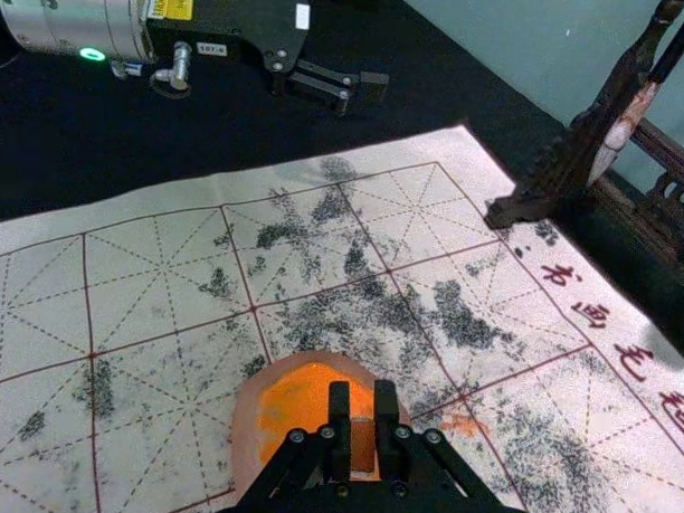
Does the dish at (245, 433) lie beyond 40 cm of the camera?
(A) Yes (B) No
B
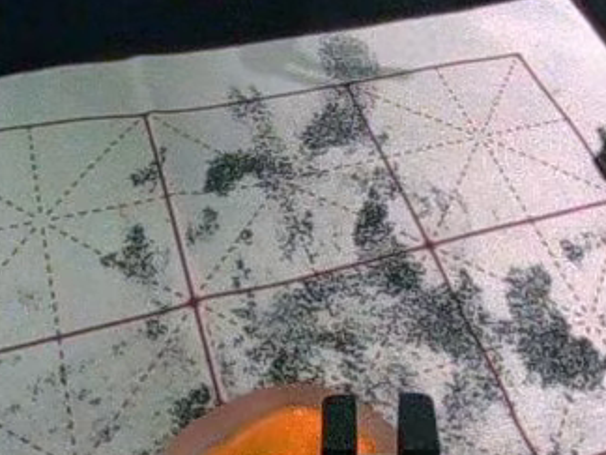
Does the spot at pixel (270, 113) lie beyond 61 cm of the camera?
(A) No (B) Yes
A
